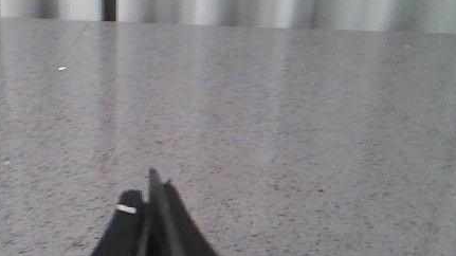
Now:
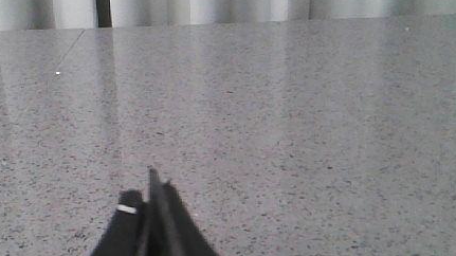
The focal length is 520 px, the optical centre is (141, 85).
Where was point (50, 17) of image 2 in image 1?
[56, 7]
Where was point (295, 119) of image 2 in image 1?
[291, 136]
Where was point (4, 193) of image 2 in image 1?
[6, 194]
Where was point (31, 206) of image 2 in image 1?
[31, 211]
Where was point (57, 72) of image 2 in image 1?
[61, 68]
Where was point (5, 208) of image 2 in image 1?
[7, 211]
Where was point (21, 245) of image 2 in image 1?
[21, 251]
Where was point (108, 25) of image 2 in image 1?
[113, 20]
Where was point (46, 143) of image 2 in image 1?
[47, 144]
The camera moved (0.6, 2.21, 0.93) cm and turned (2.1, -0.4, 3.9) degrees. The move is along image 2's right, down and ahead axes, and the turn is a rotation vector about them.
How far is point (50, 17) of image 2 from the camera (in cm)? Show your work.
Match in image 1: (56, 7)
Lens distortion: small
Corrected for the turn = (56, 7) rotated by (-2.1, 0.4, -3.9) degrees = (56, 32)
Disparity in y = 32 - 17 = 15 px
Pixels from centre = 32 - 85 = -53 px
Depth = (focal length * move down - pixels from centre * move ahead) / disparity = (520 * 2.21 - (-53) * 0.93) / 15 = (1149.2 - (-49.29)) / 15 = 1198.49 / 15 = 79.9 cm
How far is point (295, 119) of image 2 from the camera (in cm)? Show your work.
Match in image 1: (291, 136)
Lens distortion: small
Corrected for the turn = (291, 136) rotated by (-2.1, 0.4, -3.9) degrees = (299, 145)
Disparity in y = 145 - 119 = 26 px
Pixels from centre = 145 - 85 = 60 px
Depth = (focal length * move down - pixels from centre * move ahead) / disparity = (520 * 2.21 - 60 * 0.93) / 26 = (1149.2 - 55.8) / 26 = 1093.4 / 26 = 42.1 cm
